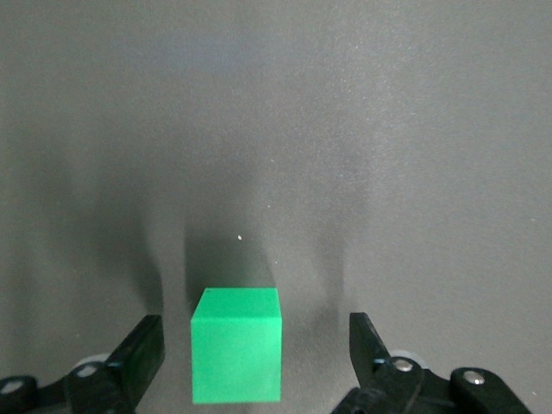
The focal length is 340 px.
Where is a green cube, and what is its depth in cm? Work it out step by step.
Pixel: (236, 321)
Endpoints: (191, 345), (281, 345)
Size in pixels = 281 - 191 = 90 px
Physical size: about 3.3 cm
Distance = focal length * physical size / size in pixels = 340 * 3.3 / 90 = 12.5 cm
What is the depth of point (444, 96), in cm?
15.9
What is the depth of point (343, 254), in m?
0.164
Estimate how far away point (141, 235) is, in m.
0.157
